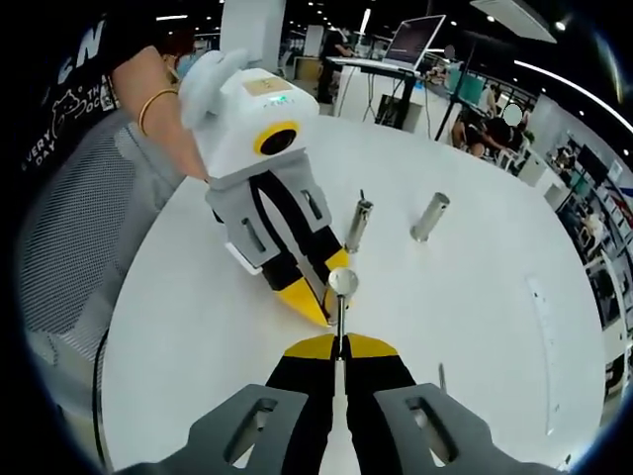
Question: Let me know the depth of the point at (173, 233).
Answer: approximately 20.4 centimetres

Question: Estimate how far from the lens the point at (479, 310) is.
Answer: approximately 19.6 centimetres

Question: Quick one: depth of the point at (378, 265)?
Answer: approximately 21.7 centimetres

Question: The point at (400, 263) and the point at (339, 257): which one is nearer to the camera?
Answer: the point at (339, 257)

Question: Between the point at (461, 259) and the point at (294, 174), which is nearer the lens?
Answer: the point at (294, 174)

